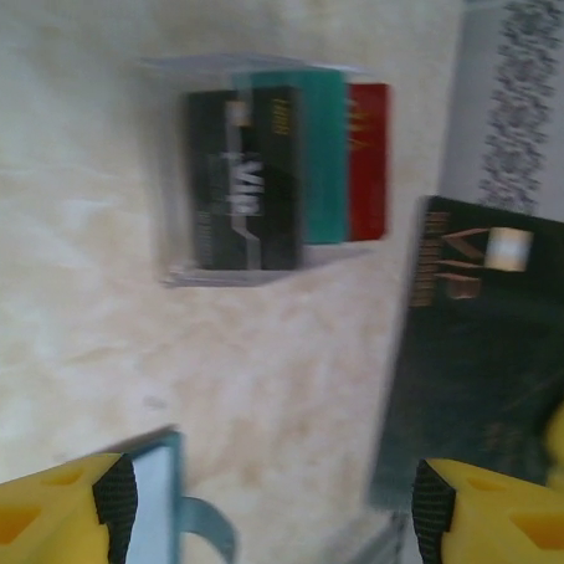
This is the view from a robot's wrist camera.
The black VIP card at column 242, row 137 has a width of 5.5 cm.
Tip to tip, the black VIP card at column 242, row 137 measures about 8.2 cm.
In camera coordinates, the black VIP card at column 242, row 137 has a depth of 23.1 cm.
